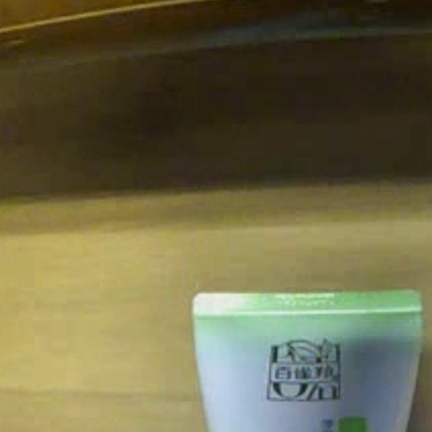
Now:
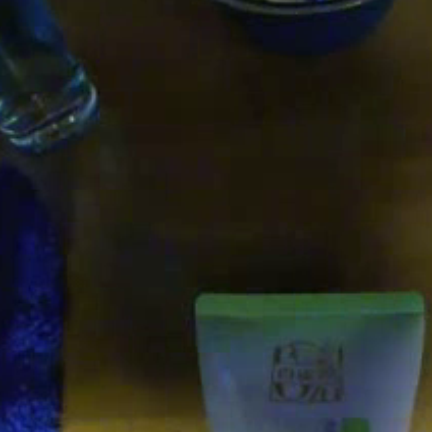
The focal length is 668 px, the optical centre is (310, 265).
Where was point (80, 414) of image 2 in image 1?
out of view
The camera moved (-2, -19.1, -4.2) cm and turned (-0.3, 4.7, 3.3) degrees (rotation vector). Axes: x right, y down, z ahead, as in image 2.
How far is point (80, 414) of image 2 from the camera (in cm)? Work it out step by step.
Same point in image 1: out of view, so can't triangulate
Depth ≈ 17.7 cm
